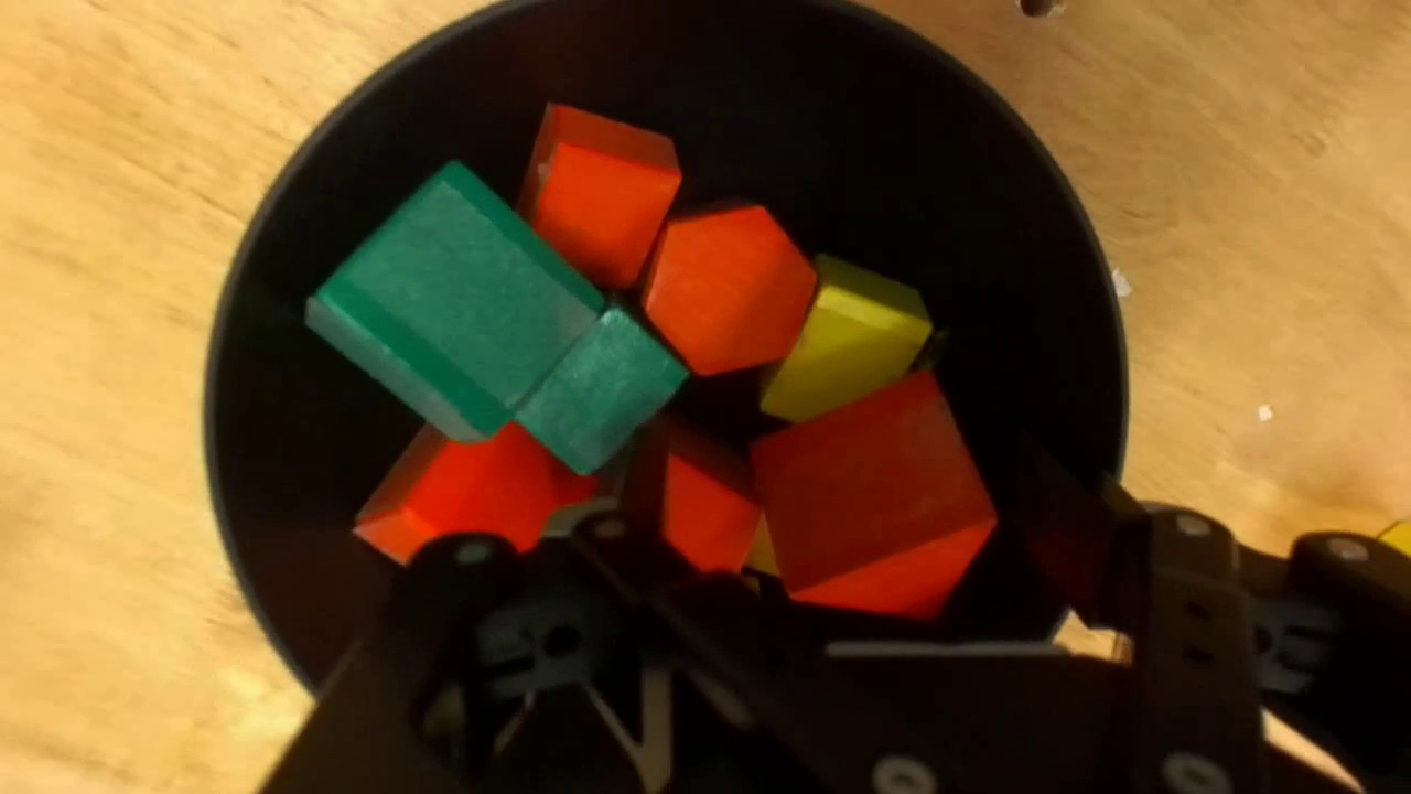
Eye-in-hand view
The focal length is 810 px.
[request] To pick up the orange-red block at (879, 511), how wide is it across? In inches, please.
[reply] 1.8 in
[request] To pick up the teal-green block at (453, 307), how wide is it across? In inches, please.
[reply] 1.6 in
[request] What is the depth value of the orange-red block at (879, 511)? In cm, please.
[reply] 16.8 cm
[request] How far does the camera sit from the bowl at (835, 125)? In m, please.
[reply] 0.168 m
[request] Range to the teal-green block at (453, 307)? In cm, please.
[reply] 15.0 cm
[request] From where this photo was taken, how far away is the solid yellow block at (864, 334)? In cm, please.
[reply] 18.0 cm
